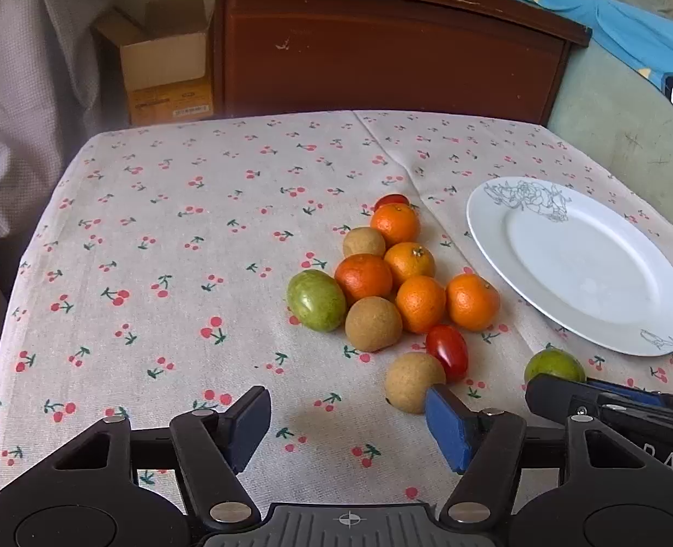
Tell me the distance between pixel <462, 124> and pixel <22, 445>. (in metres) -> I get 0.495m.
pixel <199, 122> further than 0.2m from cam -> yes
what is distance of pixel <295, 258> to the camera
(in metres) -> Estimated at 0.248m.
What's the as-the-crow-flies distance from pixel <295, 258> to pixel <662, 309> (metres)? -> Straight line: 0.273m.
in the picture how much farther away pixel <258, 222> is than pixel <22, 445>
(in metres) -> About 0.137m further away.
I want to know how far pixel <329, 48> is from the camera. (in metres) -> Around 0.396m.
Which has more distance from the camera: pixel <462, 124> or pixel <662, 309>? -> Pixel <462, 124> is further away.
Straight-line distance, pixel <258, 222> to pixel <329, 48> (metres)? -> About 0.249m.
